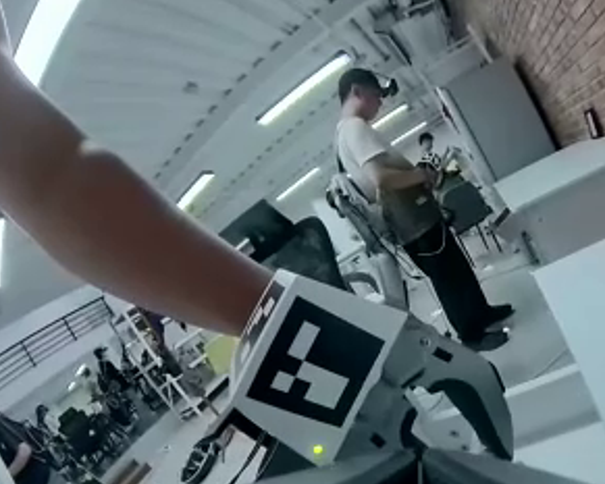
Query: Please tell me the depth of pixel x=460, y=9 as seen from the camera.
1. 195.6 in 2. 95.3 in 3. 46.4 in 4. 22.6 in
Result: 2
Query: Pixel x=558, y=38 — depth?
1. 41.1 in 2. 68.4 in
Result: 1
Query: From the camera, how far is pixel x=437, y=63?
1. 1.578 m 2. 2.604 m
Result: 2
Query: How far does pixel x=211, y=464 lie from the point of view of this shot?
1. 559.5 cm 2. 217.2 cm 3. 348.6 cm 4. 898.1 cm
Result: 2
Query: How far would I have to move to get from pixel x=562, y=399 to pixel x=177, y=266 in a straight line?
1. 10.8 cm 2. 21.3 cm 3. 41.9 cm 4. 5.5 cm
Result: 3
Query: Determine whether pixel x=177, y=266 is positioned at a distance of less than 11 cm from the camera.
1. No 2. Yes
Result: 1
